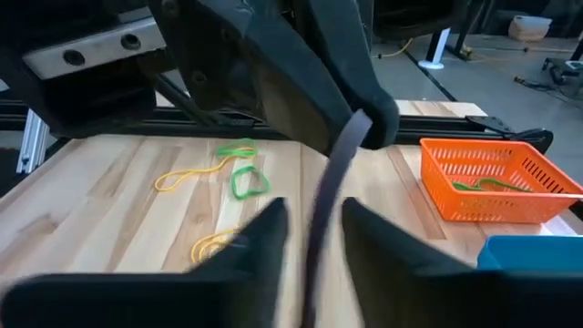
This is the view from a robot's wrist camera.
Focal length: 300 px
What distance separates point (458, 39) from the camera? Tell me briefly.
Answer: In this image, the depth of point (458, 39) is roughly 158.5 inches.
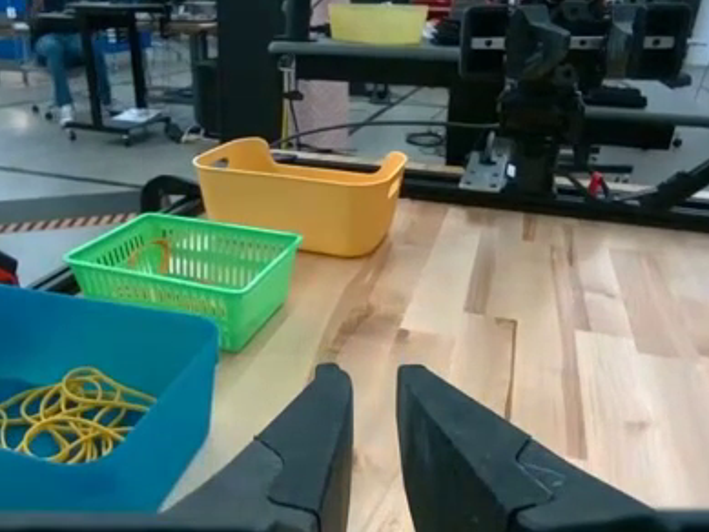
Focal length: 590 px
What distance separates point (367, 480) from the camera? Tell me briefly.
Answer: In this image, the depth of point (367, 480) is roughly 12.3 inches.
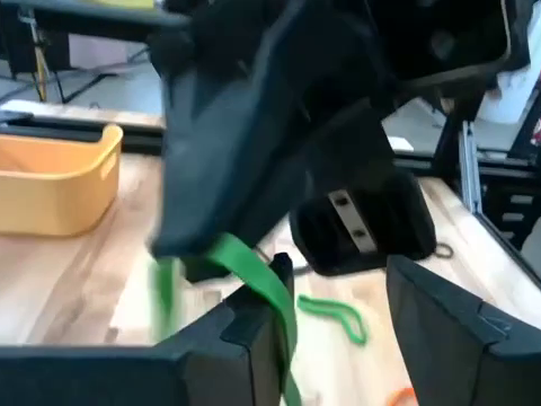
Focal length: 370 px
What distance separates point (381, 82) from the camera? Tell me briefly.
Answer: In this image, the depth of point (381, 82) is roughly 4.8 inches.
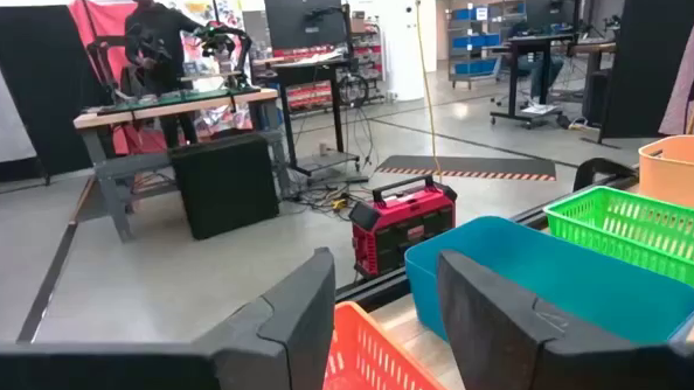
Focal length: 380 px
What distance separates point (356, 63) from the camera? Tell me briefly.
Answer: In this image, the depth of point (356, 63) is roughly 118.2 inches.
